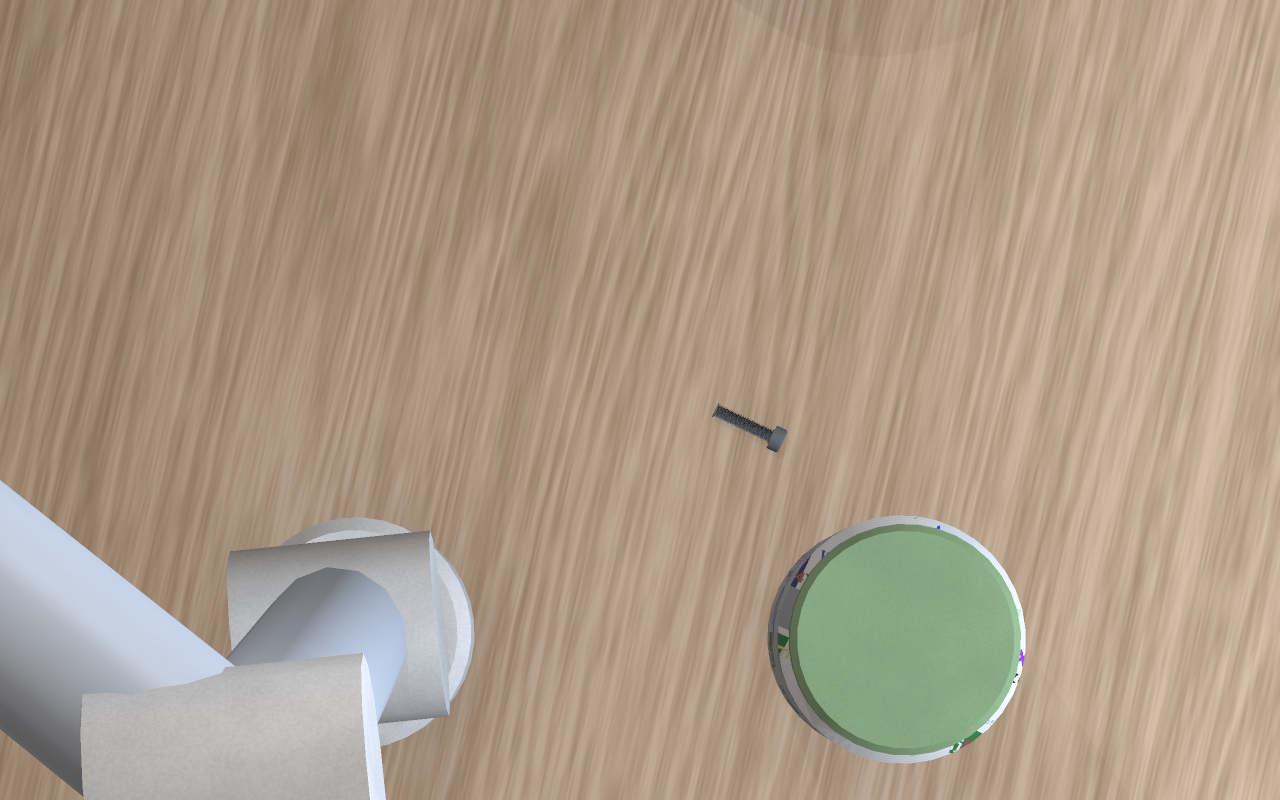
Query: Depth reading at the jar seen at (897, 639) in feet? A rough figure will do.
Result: 4
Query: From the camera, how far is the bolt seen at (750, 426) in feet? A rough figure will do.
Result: 5
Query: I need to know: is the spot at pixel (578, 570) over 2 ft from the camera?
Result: Yes.
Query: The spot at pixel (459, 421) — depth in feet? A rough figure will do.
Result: 5
